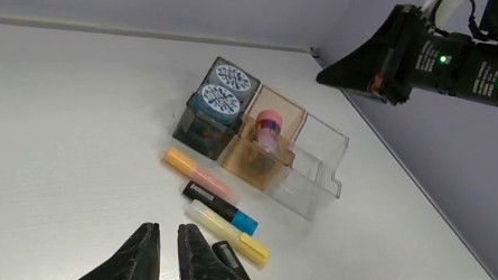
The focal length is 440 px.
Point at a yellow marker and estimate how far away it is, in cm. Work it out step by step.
Position in the image: (199, 213)
Edges: (190, 205), (267, 259)
Apparent size = √((267 - 190)² + (259 - 205)²) = 94 px
True size ≈ 11.5 cm
Distance = focal length · true size / apparent size = 440 · 11.5 / 94 = 53.8 cm
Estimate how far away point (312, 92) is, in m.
0.88
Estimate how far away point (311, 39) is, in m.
1.03
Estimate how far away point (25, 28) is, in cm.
64.9
